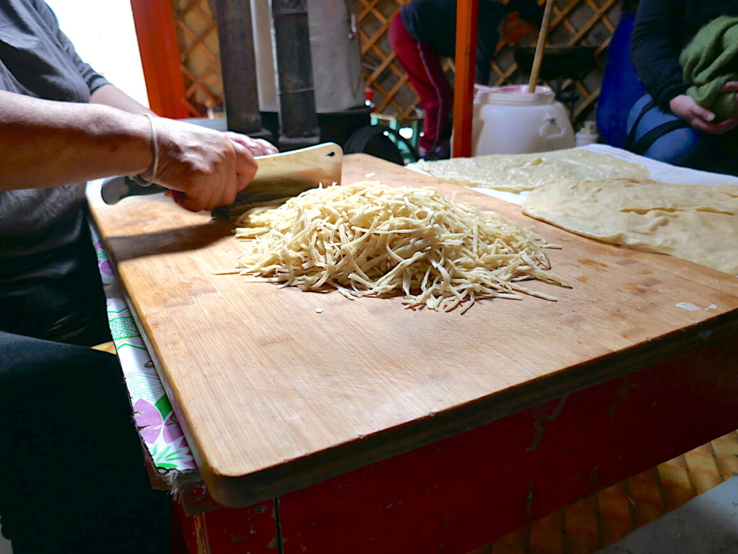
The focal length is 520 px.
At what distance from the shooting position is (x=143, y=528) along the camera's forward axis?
0.73m

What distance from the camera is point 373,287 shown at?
645 mm

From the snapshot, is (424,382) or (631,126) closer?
(424,382)

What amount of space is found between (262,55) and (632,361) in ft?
5.45

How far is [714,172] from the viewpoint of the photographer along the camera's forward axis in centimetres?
137

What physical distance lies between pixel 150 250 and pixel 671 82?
1.47m

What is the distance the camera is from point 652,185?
3.84 ft

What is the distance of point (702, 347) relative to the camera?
0.62 m

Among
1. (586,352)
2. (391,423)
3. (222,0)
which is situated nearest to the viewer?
(391,423)

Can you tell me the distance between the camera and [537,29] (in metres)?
3.41

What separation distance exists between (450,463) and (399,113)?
15.0 feet

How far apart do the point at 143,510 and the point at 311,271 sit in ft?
1.34

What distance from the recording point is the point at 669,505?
107cm

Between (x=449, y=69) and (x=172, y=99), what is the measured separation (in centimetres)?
235

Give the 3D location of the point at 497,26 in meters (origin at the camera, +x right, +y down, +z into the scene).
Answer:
(0.70, -1.37, 2.86)

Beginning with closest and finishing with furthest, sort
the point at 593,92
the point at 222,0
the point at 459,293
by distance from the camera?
the point at 459,293, the point at 222,0, the point at 593,92

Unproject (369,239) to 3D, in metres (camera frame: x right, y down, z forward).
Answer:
(0.00, -0.05, 0.68)

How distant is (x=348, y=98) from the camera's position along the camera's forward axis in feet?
6.31

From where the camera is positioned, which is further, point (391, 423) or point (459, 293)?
point (459, 293)

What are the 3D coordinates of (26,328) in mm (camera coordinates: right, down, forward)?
(-559, 83, 866)

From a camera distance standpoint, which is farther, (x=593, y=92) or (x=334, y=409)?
(x=593, y=92)

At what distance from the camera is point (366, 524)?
47cm

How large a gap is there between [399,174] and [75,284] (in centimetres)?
71
